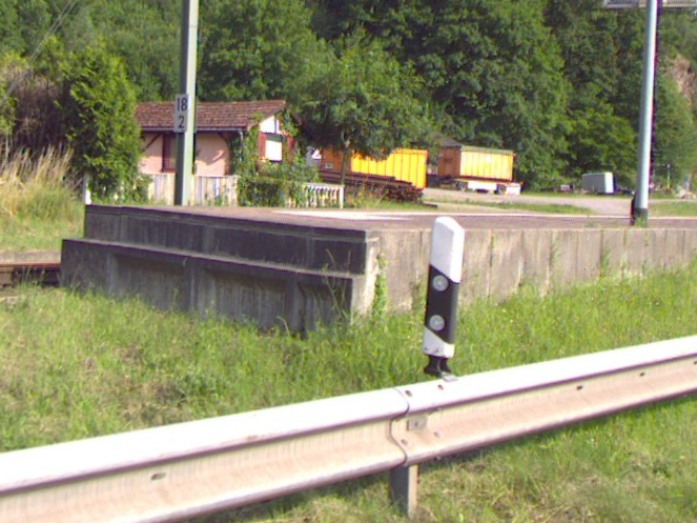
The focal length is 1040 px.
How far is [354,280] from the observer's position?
6.90 meters

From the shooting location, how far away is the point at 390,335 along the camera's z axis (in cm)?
688

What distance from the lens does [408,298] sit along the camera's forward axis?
292 inches

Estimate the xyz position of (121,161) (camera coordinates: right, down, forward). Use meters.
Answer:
(-5.37, -2.27, 24.16)

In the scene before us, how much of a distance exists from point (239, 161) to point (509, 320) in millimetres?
22434

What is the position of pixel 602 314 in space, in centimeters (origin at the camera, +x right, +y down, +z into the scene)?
(183, 36, 821)

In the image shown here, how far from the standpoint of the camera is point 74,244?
28.4 feet

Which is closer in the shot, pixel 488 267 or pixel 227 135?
pixel 488 267

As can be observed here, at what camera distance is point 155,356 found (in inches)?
256

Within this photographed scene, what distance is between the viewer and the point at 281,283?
7369 mm

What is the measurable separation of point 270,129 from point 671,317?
22.8 meters

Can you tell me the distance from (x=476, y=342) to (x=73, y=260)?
3961 mm

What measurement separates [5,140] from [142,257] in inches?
723

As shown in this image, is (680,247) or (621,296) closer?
(621,296)

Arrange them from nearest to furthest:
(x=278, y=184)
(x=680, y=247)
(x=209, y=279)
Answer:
1. (x=209, y=279)
2. (x=680, y=247)
3. (x=278, y=184)

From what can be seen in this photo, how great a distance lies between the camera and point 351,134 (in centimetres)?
3190

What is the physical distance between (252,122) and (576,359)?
22778 mm

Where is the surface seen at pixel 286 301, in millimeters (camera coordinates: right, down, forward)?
(-450, 271, 7390)

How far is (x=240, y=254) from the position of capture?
25.2ft

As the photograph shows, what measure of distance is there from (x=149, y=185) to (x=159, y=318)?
18.8m

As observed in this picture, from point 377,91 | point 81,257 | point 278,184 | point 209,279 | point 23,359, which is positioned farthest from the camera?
point 377,91

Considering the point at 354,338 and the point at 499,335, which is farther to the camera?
the point at 499,335

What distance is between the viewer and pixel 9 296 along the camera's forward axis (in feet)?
26.1
